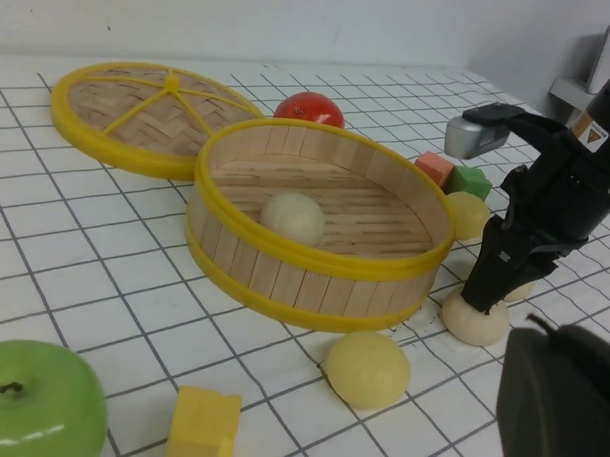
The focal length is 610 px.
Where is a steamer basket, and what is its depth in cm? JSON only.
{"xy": [310, 265], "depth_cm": 42.4}
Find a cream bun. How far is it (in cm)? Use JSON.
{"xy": [473, 324], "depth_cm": 47.8}
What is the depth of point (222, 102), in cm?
65.6
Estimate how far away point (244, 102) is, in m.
0.69
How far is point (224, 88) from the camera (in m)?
0.70
